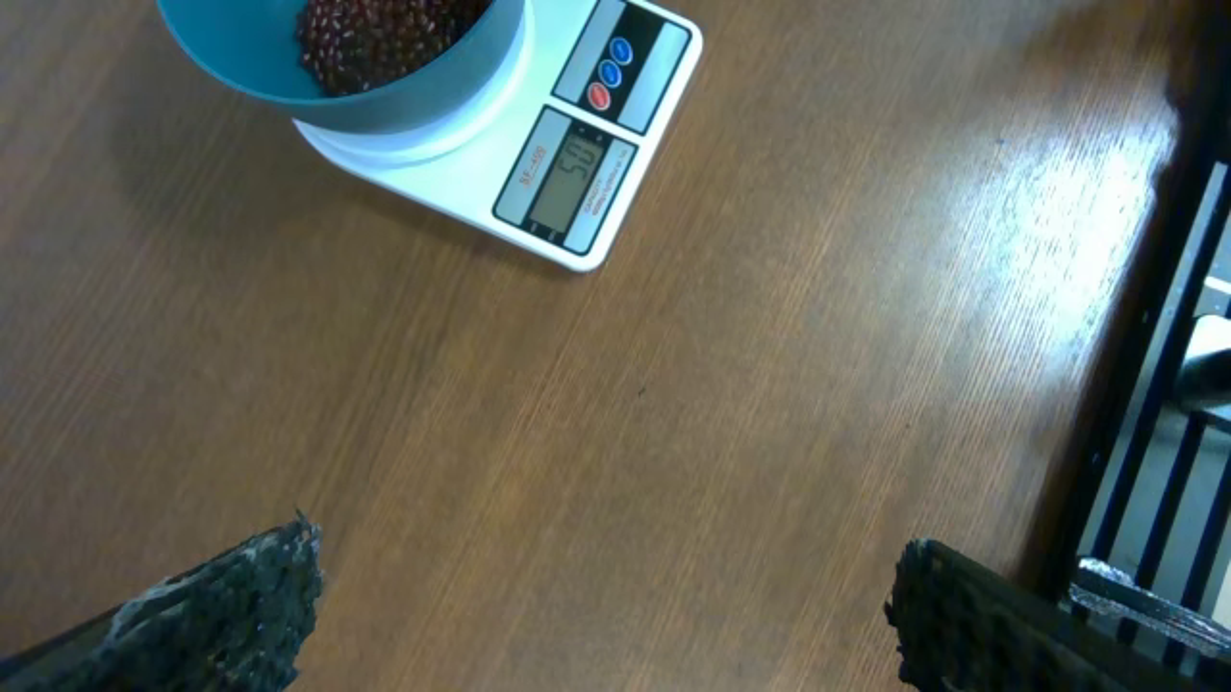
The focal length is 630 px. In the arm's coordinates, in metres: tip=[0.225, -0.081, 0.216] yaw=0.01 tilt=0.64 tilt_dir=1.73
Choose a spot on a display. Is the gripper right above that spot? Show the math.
Display: at (566, 185)
Spot straight below the gripper: (662, 490)
Offset right in the picture ≈ -0.048 m
Offset up in the picture ≈ 0.157 m
Picture right, in the arm's axes = (cos(yaw), sin(yaw)) = (cos(0.01), sin(0.01)) = (1.000, 0.010)
Picture up, in the arm's axes = (-sin(yaw), cos(yaw)) = (-0.010, 1.000)
Move = offset right × picture right + offset up × picture up = -0.048 × (1.000, 0.010) + 0.157 × (-0.010, 1.000) = (-0.050, 0.157) m
Goal = tip + move = (0.225, -0.081) + (-0.050, 0.157) = (0.175, 0.076) m
Distance to move = √((-0.050)² + 0.157²) = 0.165 m
Lined up (within 0.02 m)? 0.165 ≥ 0.02, so no
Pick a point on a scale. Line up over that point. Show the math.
Scale: at (527, 164)
Spot straight below the gripper: (662, 490)
Offset right in the picture ≈ -0.068 m
Offset up in the picture ≈ 0.169 m
Picture right, in the arm's axes = (cos(yaw), sin(yaw)) = (cos(0.01), sin(0.01)) = (1.000, 0.010)
Picture up, in the arm's axes = (-sin(yaw), cos(yaw)) = (-0.010, 1.000)
Move = offset right × picture right + offset up × picture up = -0.068 × (1.000, 0.010) + 0.169 × (-0.010, 1.000) = (-0.070, 0.168) m
Goal = tip + move = (0.225, -0.081) + (-0.070, 0.168) = (0.155, 0.087) m
Distance to move = √((-0.070)² + 0.168²) = 0.182 m
Lined up before moving (within 0.02 m)? 0.182 ≥ 0.02, so no
